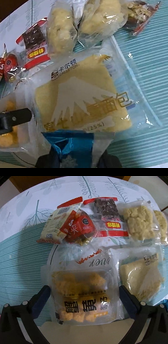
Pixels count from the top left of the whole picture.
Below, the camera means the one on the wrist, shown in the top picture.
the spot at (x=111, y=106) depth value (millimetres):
143
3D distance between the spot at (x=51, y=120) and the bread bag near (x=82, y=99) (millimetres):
46
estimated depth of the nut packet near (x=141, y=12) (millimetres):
152
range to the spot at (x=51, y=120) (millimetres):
165
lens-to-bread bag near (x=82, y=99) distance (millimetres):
155
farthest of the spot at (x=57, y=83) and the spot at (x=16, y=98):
spot at (x=16, y=98)
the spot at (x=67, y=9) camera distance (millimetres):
185
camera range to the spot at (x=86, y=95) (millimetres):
154
